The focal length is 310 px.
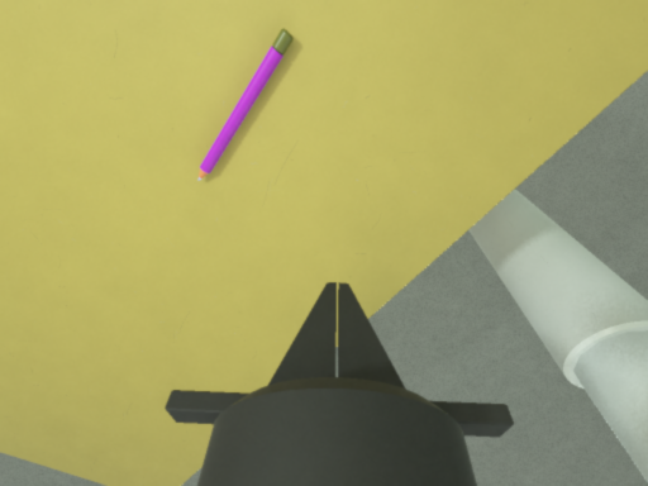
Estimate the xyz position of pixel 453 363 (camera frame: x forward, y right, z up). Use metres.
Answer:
(1.446, 0.603, -0.561)

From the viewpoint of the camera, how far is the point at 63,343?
0.329 metres

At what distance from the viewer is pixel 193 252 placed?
0.833 ft

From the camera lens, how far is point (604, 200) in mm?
988

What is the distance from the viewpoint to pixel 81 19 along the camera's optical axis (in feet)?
0.569

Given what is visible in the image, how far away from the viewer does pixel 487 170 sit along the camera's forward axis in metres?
0.203

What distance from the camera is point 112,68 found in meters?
0.186

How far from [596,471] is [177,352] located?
2.682 metres

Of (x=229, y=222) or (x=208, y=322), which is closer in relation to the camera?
(x=229, y=222)

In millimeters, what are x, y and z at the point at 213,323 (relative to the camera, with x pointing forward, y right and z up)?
(297, -106, -77)

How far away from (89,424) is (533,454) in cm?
231.0

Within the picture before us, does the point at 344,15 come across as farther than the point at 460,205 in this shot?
No

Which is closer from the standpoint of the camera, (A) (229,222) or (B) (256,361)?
(A) (229,222)

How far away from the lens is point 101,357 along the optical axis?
1.107ft

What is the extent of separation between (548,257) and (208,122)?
344 millimetres

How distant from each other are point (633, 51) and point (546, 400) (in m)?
1.888

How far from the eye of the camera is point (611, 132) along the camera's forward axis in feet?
2.892

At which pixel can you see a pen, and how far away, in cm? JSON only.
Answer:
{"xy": [247, 100], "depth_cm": 18.3}
